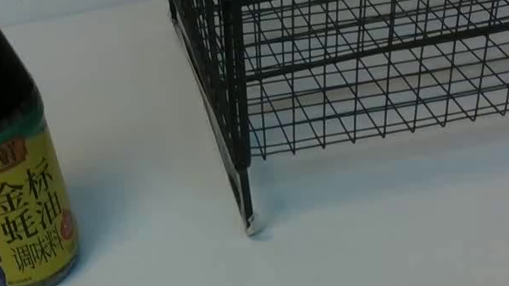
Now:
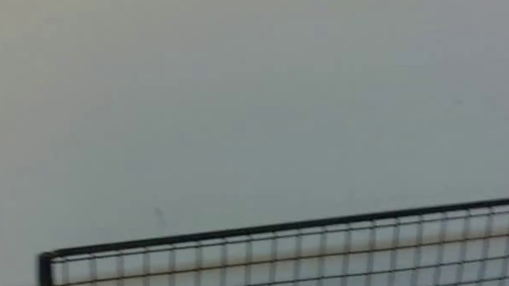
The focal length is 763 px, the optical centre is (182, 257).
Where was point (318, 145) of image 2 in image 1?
out of view
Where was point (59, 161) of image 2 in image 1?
out of view
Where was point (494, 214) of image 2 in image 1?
out of view
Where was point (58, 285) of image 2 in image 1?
out of view
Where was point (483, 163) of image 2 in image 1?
out of view
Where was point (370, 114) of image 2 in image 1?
out of view
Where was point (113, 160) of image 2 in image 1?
out of view
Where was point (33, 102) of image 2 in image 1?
out of view
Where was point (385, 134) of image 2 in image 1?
out of view
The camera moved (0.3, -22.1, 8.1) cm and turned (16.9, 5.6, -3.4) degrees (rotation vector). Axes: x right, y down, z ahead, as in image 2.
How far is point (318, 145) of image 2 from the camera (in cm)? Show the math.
In image 1: out of view, so can't triangulate
Depth ≈ 40.9 cm
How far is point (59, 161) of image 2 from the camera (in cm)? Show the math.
In image 1: out of view, so can't triangulate
Depth ≈ 38.3 cm
